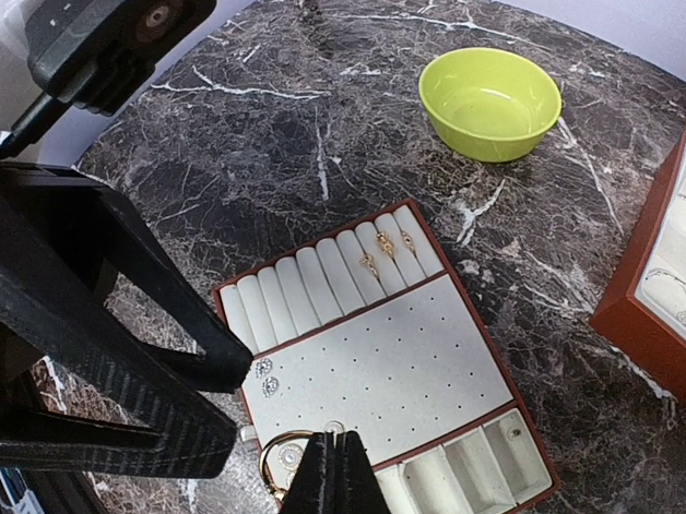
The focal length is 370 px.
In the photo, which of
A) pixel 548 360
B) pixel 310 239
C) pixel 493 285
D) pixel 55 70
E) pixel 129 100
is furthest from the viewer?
pixel 129 100

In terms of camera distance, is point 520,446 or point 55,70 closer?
point 55,70

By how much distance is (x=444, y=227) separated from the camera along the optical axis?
26.8 cm

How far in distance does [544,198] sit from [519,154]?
4.0 cm

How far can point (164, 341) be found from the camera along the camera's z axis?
0.890 feet

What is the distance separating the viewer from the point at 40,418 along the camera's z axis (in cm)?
6.3

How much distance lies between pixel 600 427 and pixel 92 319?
0.27m

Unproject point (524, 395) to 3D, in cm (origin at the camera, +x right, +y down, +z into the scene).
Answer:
(11.5, 8.7, 20.7)

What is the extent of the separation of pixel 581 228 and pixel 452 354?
14.6 centimetres

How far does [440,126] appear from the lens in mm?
256

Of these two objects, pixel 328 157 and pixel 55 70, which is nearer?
pixel 55 70

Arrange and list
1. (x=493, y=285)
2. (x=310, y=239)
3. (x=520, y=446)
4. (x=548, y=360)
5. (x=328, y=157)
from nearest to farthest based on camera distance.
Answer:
(x=520, y=446) → (x=548, y=360) → (x=493, y=285) → (x=310, y=239) → (x=328, y=157)

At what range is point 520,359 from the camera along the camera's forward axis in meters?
0.22

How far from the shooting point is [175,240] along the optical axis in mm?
313

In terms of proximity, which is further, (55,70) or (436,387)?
(436,387)

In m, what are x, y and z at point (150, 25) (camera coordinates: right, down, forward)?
(-0.049, -0.059, 0.074)

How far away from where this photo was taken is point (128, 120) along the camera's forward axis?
42.4cm

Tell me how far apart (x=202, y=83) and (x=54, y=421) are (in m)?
0.45

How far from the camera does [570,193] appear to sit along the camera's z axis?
0.26 meters

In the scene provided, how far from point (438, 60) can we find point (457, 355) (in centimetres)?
23.2

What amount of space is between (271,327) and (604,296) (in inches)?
8.99

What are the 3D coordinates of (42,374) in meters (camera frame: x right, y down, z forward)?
(-0.303, 0.120, 0.280)

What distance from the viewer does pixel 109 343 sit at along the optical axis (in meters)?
0.06
